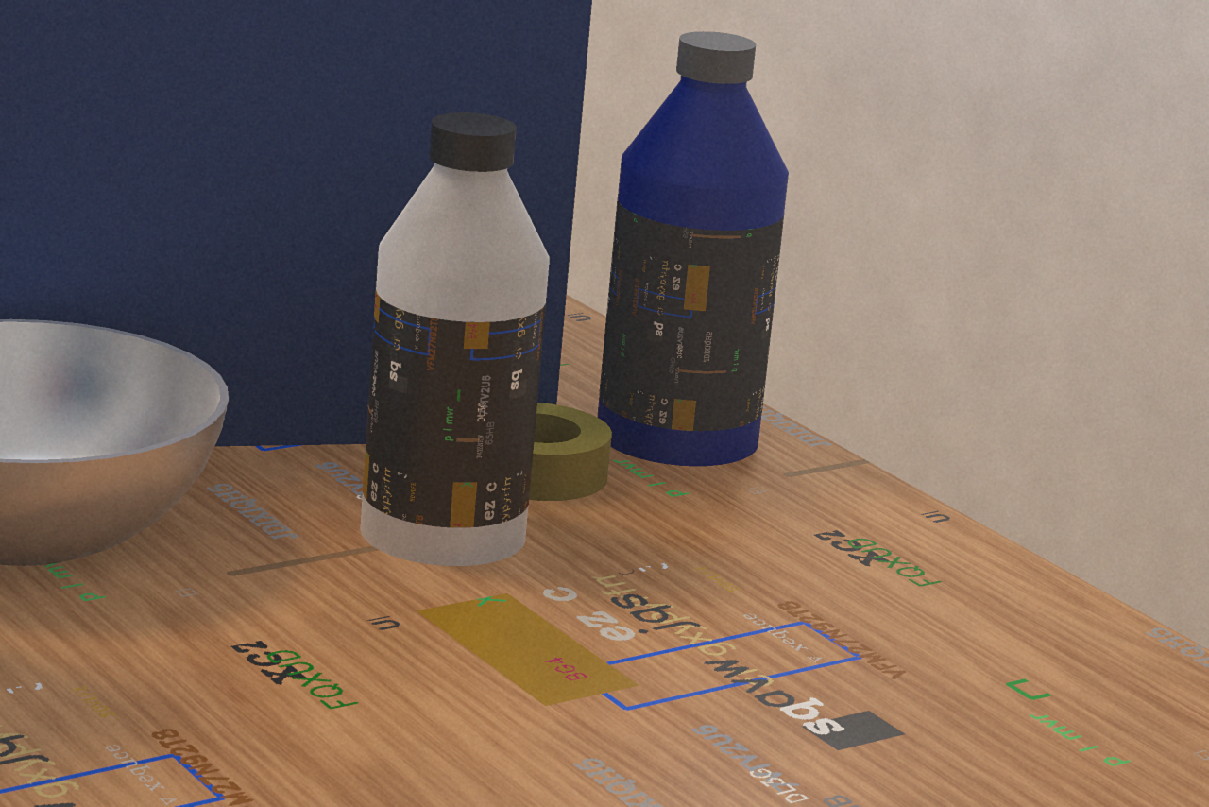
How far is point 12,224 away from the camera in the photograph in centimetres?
117.8

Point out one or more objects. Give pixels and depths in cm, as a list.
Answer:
- bottle (694, 266): 122.7 cm

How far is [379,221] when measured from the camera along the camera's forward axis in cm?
121.6

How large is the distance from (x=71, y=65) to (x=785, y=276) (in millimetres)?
613

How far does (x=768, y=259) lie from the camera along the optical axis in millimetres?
1241

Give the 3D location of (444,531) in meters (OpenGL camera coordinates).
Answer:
(-0.057, -0.046, -1.137)

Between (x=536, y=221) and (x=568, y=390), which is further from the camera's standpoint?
(x=568, y=390)

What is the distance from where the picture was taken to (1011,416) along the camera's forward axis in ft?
5.126

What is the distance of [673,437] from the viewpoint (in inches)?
49.29

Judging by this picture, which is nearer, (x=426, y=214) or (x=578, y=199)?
(x=426, y=214)

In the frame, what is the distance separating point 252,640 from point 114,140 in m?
0.218

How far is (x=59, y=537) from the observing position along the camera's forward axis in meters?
1.078

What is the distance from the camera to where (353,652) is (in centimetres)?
106.7

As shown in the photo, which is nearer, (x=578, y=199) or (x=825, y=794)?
(x=825, y=794)

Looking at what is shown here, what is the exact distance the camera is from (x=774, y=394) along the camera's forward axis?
1.720 metres

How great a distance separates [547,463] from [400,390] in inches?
3.83

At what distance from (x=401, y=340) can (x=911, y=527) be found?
0.735 feet

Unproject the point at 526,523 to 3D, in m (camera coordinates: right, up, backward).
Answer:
(-0.029, -0.044, -1.166)
